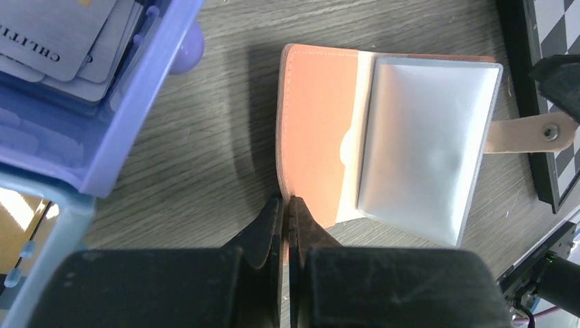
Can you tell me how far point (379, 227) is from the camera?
216 mm

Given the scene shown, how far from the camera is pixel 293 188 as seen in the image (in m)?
0.144

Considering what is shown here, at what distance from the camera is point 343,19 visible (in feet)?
0.506

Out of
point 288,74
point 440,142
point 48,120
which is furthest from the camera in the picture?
point 440,142

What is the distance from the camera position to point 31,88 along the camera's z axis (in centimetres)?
9.0

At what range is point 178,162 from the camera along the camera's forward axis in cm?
13.1

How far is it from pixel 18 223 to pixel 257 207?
0.096 m

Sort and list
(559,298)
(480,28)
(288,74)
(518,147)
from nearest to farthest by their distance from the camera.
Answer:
(288,74)
(518,147)
(480,28)
(559,298)

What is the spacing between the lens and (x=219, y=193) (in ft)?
0.474

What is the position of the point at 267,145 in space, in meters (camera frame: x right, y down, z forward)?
(-0.011, -0.010, 0.151)

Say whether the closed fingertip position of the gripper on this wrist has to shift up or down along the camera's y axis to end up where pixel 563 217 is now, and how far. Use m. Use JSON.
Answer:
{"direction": "down", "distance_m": 0.060}

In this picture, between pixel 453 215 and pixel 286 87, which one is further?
pixel 453 215

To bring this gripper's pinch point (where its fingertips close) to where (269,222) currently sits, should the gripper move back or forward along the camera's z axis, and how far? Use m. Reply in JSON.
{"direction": "back", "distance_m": 0.046}

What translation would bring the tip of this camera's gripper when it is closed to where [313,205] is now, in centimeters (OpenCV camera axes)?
(1.6, 0.4, 1.1)

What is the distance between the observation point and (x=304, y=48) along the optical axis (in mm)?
128

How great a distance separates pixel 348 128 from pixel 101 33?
0.384 feet

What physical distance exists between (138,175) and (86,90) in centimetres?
4.2

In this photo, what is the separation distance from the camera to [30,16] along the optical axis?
8.1cm

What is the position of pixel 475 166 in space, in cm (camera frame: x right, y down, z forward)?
(9.3, 0.1, 14.8)

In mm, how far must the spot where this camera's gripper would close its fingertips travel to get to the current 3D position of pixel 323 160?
30

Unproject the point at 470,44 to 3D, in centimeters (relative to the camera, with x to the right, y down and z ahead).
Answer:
(13.1, -8.8, 21.3)

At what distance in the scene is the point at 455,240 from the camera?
0.155m

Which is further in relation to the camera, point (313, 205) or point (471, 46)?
point (471, 46)

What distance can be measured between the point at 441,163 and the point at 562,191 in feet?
1.013

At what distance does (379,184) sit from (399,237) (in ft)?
0.274

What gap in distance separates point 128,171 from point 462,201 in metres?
0.159

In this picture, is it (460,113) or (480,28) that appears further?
(480,28)
